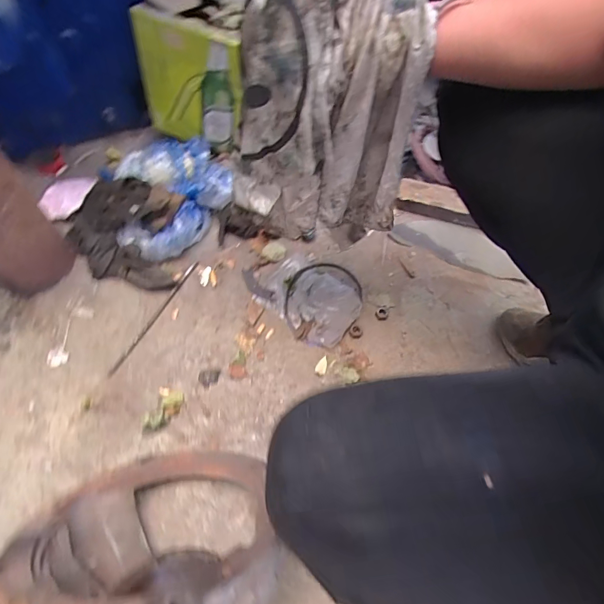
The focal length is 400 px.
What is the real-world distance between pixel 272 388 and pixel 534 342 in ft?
1.608

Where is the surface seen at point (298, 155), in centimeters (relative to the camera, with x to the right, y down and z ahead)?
(-0.4, -18.7, 51.0)

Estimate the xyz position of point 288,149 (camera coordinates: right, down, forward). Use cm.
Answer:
(-1.7, -19.5, 51.0)

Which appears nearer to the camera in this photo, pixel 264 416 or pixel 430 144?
pixel 264 416

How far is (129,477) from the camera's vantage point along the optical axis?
63.1 cm

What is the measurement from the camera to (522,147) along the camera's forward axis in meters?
0.506

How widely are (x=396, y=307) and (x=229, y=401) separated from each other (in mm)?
382

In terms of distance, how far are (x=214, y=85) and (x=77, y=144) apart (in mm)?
420

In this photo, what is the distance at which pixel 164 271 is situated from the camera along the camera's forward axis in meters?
0.849

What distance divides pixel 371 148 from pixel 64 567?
0.686m

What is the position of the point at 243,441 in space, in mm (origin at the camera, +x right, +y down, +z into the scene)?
(-101, 241, 703)

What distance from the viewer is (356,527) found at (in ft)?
0.854

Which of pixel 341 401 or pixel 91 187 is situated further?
pixel 91 187

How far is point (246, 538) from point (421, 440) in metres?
0.485

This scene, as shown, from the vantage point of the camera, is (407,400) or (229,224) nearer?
(407,400)

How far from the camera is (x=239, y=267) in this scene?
87.9cm

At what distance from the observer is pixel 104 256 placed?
84.2 centimetres

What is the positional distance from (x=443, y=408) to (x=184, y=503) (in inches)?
20.71

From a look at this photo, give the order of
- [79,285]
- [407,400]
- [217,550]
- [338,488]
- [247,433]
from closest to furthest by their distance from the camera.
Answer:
[338,488] < [407,400] < [217,550] < [247,433] < [79,285]

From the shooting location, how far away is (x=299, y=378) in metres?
0.761

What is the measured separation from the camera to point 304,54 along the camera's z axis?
0.438m

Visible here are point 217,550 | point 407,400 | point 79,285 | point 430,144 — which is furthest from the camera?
point 430,144

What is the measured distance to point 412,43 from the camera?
43.5 cm
